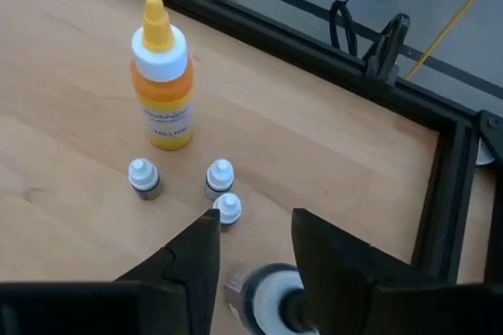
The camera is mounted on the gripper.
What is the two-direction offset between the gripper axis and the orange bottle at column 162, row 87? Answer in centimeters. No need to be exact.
Left: 4 centimeters and up: 4 centimeters
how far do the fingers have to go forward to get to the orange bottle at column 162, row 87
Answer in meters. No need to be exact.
0.07 meters
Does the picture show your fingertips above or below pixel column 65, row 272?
Above
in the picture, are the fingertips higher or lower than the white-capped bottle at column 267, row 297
Higher
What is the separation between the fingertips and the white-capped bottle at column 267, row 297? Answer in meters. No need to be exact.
0.03 meters
